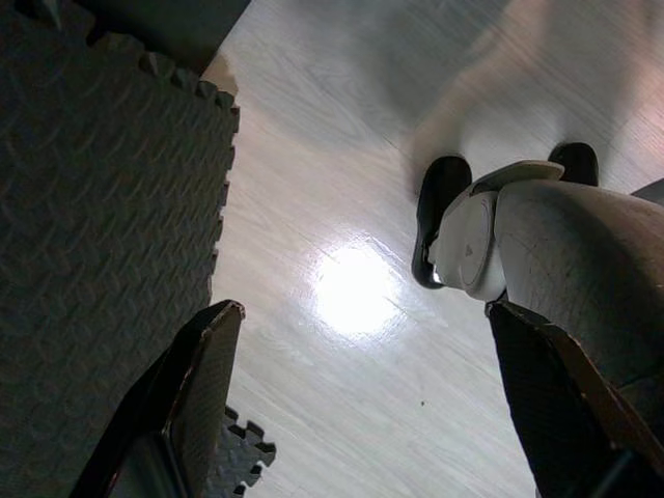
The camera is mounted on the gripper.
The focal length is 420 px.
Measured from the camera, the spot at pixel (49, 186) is 30 centimeters away.
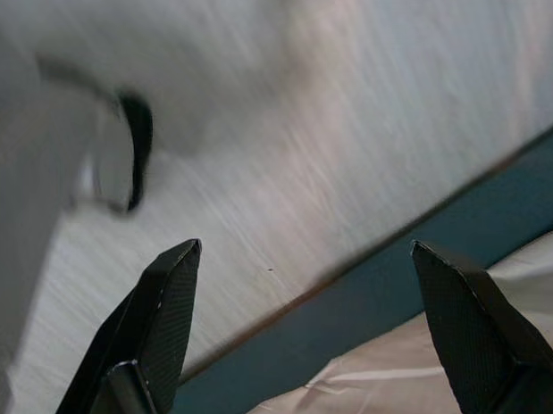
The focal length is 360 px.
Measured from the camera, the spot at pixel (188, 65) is 53 centimeters away.
